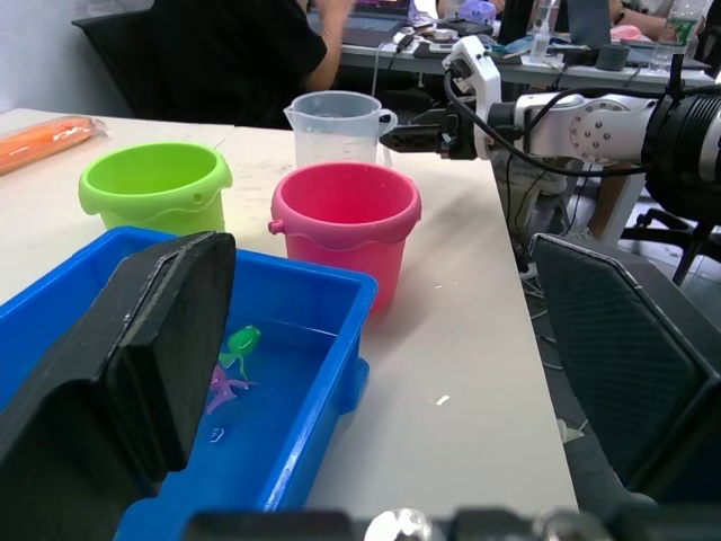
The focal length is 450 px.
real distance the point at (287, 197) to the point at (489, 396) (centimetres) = 21.0
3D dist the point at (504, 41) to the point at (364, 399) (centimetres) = 121.8
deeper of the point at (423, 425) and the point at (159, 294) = point at (423, 425)
